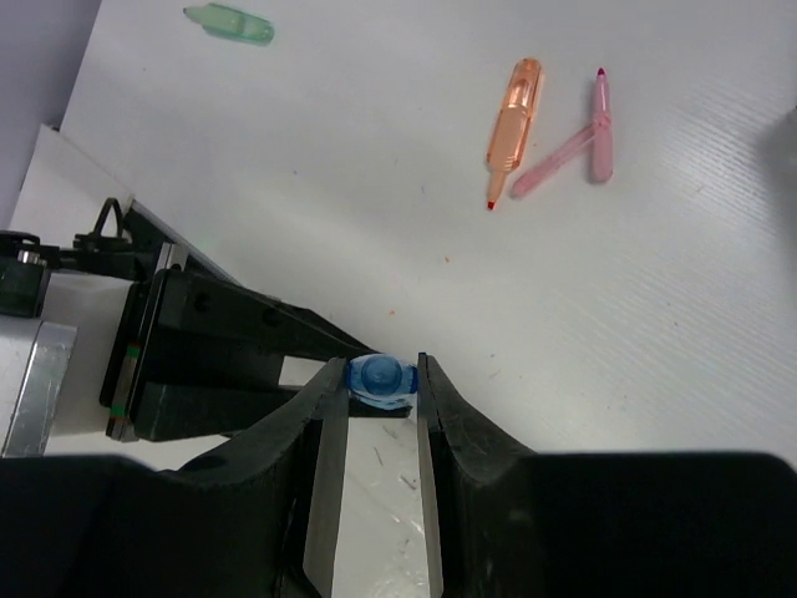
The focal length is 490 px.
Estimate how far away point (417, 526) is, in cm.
45.4
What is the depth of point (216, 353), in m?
0.207
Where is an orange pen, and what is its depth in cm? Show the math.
Pixel: (518, 109)
Edges: (488, 207), (534, 58)
Size in pixels = √((534 − 488)² + (207 − 58)²) = 156 px
True size ≈ 11.8 cm
Depth = focal length × true size ÷ size in pixels = 490 × 11.8 ÷ 156 = 37.1 cm
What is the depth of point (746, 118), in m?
0.336
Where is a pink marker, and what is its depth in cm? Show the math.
Pixel: (602, 111)
Edges: (602, 182), (604, 70)
Size in pixels = √((604 − 602)² + (182 − 70)²) = 112 px
True size ≈ 8.0 cm
Depth = focal length × true size ÷ size in pixels = 490 × 8.0 ÷ 112 = 35.0 cm
